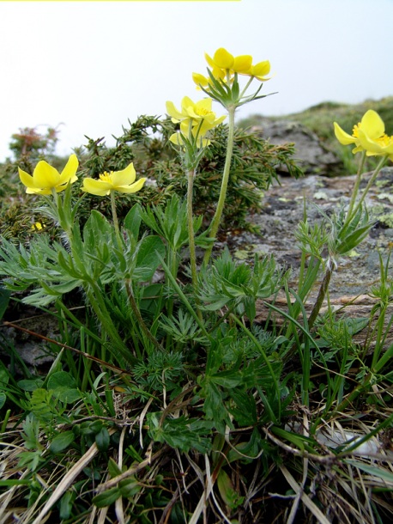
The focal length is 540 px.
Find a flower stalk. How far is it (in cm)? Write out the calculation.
Location: (224, 185)
Edges: (207, 264), (234, 106)
Size in pixels = √((234 − 207)² + (264 − 106)²) = 160 px
Actual size ≈ 10.2 cm
Distance = focal length × actual size / size in pixels = 540 × 10.2 / 160 = 34.4 cm
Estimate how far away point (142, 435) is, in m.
0.312
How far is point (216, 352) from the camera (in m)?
0.288
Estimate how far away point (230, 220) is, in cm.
46.7
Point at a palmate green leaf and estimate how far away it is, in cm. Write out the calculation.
Location: (181, 432)
Edges: (148, 424), (210, 439)
Size in pixels = √((210 − 148)² + (439 − 424)²) = 64 px
Actual size ≈ 3.3 cm
Distance = focal length × actual size / size in pixels = 540 × 3.3 / 64 = 27.8 cm
